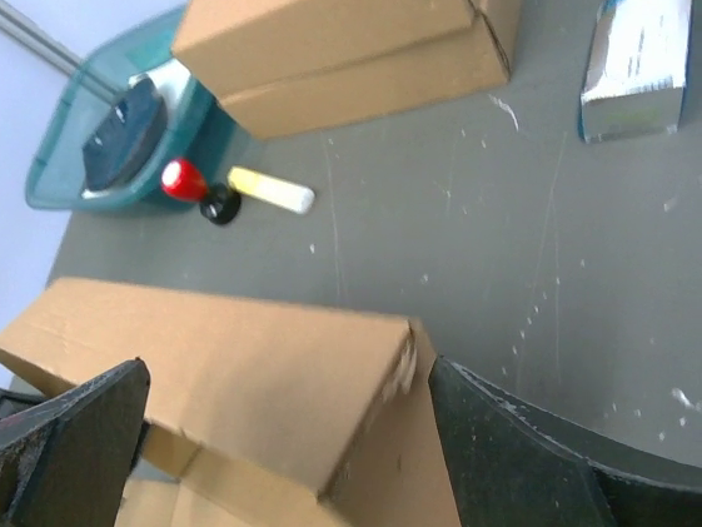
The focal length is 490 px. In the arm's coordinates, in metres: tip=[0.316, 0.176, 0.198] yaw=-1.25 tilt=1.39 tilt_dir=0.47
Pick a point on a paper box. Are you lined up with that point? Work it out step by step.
Paper box: pixel (458, 64)
Where the gripper would land if it went straight down: (308, 378)
Offset right in the image ≈ 0.037 m
Offset up in the image ≈ 0.261 m
Image right, in the arm's axes = (cos(yaw), sin(yaw)) = (cos(-1.25), sin(-1.25)) = (0.315, -0.949)
Image up, in the arm's axes = (-sin(yaw), cos(yaw)) = (0.949, 0.315)
Move = offset right × image right + offset up × image up = 0.037 × (0.315, -0.949) + 0.261 × (0.949, 0.315) = (0.259, 0.047) m
Target = tip + move = (0.316, 0.176) + (0.259, 0.047) = (0.575, 0.223) m
Length of the move = √(0.259² + 0.047²) = 0.263 m
Lined up (within 0.02 m)? 0.263 ≥ 0.02, so no
